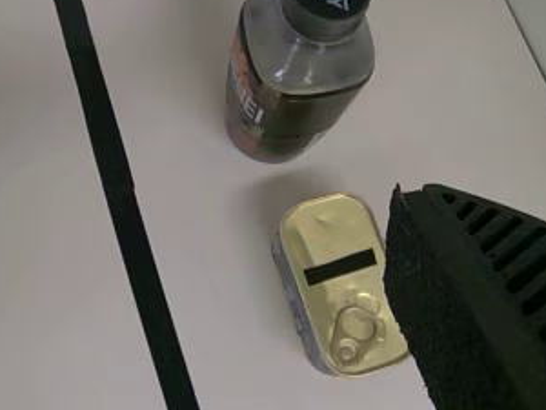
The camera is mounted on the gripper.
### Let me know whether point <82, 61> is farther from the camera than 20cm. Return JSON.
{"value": true}

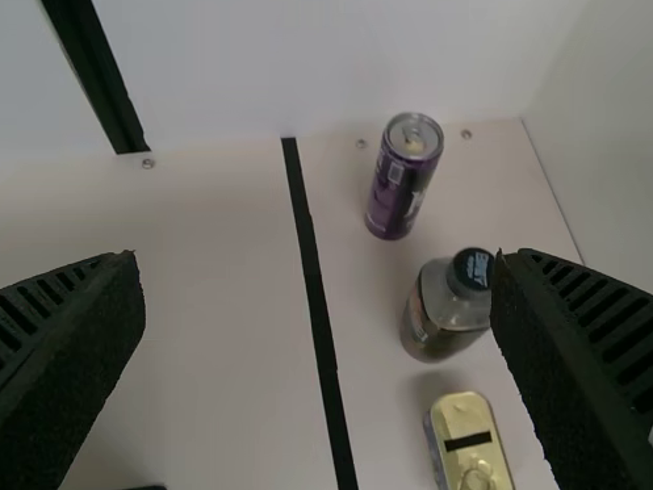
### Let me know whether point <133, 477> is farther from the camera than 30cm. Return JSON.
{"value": true}

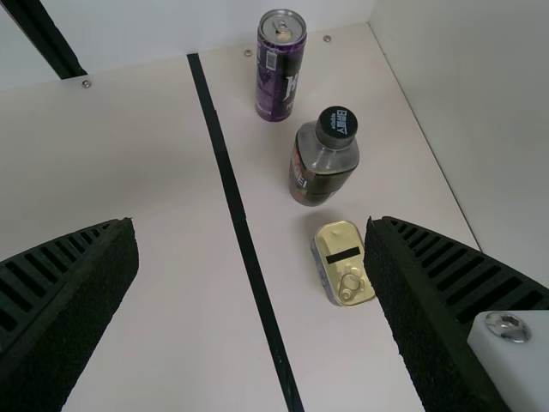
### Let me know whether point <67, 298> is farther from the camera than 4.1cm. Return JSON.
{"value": true}

